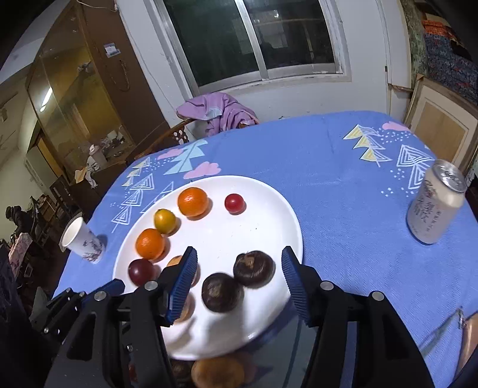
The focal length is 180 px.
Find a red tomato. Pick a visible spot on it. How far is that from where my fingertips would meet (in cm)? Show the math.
Where the fingertips would meet: pixel (241, 254), depth ≈ 12.9 cm
Red tomato: pixel (234, 203), depth ≈ 25.0 cm
Ahead = object depth - fingertip depth = 25.0 - 12.9 = 12.1 cm
Right of the fingertips ≈ -0.8 cm
Down from the fingertips ≈ -3.6 cm
Straight-line distance = sqrt(ahead^2 + right^2 + down^2) = sqrt(12.1^2 + (-0.8)^2 + (-3.6)^2) = 12.6 cm
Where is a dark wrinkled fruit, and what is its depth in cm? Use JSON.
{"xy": [221, 291], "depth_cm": 16.1}
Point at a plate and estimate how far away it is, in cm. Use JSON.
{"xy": [268, 225], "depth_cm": 22.6}
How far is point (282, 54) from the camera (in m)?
0.921
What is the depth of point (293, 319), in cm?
15.1
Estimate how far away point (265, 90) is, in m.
1.032
